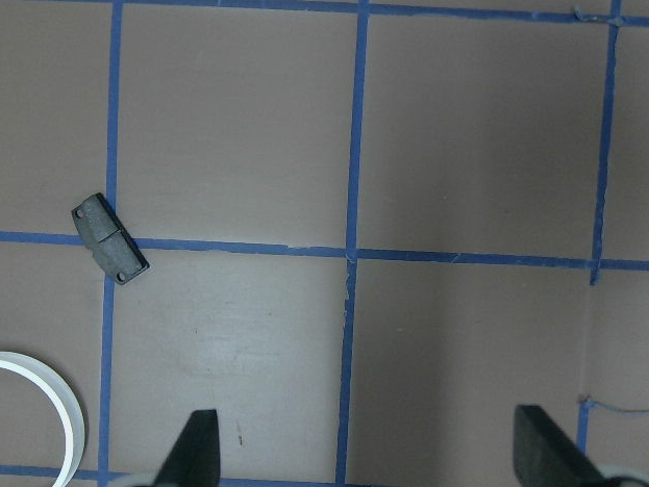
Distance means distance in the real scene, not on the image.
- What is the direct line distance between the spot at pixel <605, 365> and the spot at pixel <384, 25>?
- 40.4 centimeters.
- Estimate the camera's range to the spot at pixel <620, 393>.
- 48.4 centimeters.
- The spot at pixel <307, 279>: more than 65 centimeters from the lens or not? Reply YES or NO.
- NO.
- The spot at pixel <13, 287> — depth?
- 48.4 centimeters.
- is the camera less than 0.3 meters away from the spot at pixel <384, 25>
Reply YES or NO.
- NO.
